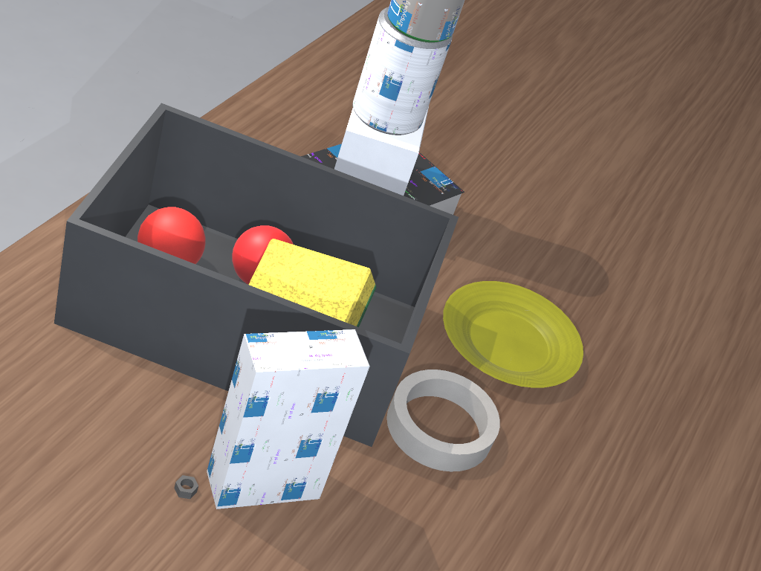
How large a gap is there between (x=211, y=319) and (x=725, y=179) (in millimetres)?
808

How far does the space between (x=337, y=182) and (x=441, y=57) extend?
16.1 centimetres

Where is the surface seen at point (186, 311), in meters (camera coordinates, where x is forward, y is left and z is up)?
(1.010, 0.163, -0.022)

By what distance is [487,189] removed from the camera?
1386 millimetres

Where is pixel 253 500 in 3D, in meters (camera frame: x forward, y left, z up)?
(0.968, 0.102, -0.173)

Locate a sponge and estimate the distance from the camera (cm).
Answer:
(315, 281), 106.2 cm

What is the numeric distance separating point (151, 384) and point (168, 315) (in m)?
0.066

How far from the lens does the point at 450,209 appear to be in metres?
1.316

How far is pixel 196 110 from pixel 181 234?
142.6cm

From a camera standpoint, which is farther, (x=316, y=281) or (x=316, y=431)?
(x=316, y=281)

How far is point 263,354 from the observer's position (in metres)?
0.869

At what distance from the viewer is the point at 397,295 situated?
1.194m

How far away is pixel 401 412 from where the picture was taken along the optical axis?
3.475ft

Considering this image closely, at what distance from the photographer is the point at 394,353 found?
0.979m

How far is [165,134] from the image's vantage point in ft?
3.762

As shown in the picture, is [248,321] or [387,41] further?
[387,41]

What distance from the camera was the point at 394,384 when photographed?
100.0 centimetres

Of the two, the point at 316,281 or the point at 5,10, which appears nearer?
the point at 316,281
